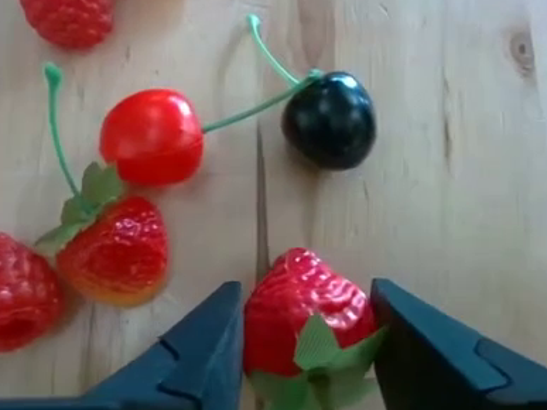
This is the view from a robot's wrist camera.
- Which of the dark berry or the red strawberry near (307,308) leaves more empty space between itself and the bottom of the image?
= the dark berry
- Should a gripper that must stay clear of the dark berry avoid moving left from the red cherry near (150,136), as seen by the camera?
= no
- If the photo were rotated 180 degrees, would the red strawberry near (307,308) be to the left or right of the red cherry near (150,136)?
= left
